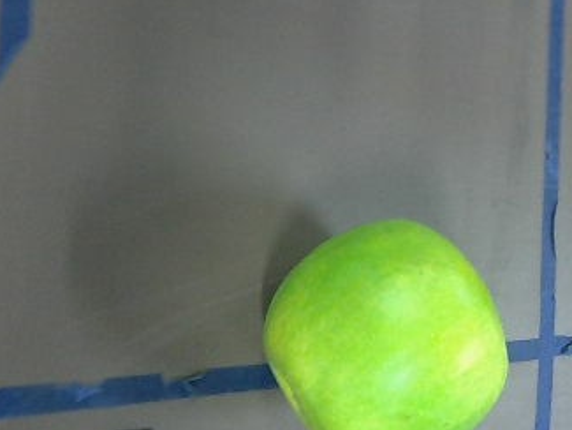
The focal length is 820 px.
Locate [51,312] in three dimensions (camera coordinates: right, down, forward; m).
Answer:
(-0.075, 0.031, 0.271)

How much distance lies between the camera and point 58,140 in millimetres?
267

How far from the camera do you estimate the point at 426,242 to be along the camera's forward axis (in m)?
0.29

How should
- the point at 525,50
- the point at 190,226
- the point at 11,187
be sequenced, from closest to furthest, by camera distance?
the point at 11,187
the point at 190,226
the point at 525,50

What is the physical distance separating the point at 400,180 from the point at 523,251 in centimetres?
7.8

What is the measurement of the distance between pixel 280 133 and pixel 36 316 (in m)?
0.11

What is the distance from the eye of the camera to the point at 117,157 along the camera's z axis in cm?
27.7

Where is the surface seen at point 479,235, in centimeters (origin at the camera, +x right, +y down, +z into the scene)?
(8.6, 0.9, 35.8)

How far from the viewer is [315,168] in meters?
0.32

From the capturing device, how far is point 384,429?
0.27 m

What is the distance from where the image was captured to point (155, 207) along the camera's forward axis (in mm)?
285

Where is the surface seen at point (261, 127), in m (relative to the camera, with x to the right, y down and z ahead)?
(-0.009, -0.032, 0.302)

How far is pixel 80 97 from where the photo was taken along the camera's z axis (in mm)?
269

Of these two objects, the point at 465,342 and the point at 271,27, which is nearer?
the point at 465,342

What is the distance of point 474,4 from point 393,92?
59 mm

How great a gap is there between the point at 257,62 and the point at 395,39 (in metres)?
0.06

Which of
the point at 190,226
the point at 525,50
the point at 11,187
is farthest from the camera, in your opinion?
the point at 525,50

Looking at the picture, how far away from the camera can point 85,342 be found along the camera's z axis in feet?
0.91

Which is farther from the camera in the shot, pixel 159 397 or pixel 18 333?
pixel 159 397

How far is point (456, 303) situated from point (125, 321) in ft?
0.37

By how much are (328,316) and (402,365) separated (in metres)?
0.03

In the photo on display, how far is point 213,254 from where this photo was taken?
297 mm

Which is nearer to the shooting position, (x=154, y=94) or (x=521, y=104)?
(x=154, y=94)
